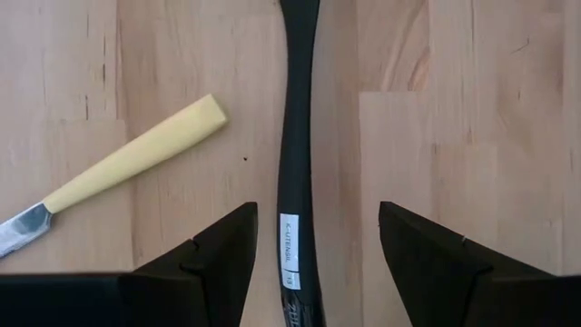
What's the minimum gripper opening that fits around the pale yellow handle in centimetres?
~1.6 centimeters.

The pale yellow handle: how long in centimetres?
~11.0 centimeters.

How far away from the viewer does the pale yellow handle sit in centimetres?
~16.2 centimeters.

